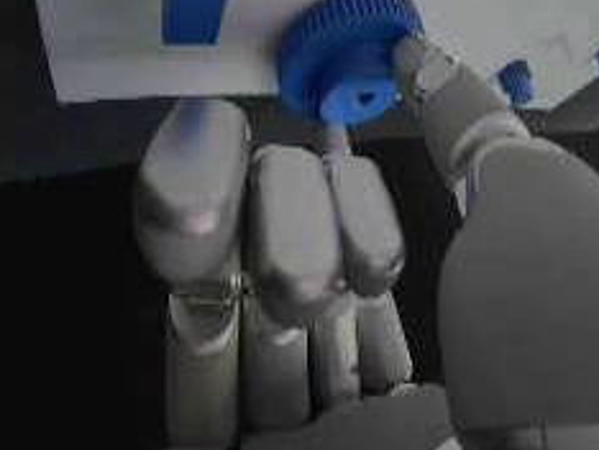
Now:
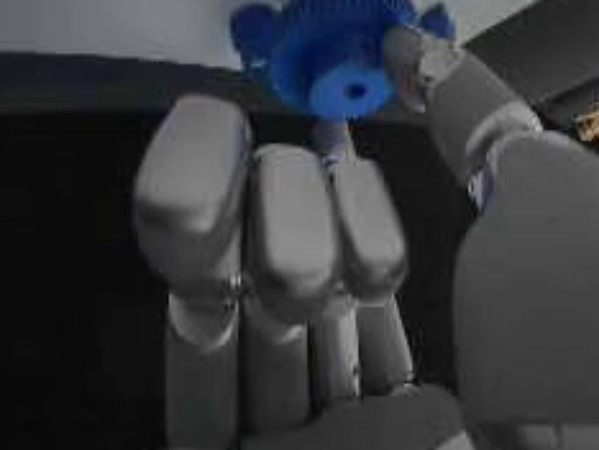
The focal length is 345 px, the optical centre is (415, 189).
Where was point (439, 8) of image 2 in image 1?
out of view
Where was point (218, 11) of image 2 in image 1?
[497, 64]
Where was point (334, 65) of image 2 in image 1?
moved
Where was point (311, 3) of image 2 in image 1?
moved
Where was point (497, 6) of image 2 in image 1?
out of view
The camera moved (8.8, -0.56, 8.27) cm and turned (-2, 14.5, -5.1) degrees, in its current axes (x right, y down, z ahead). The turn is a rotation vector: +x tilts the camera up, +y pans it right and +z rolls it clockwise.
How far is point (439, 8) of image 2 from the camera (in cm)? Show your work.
Same point in image 1: out of view, so can't triangulate
Depth by eye ≈ 18.9 cm
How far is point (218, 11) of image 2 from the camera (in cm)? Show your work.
Same point in image 1: (497, 64)
Lens distortion: too large to triangulate
Depth by eye ≈ 12.6 cm
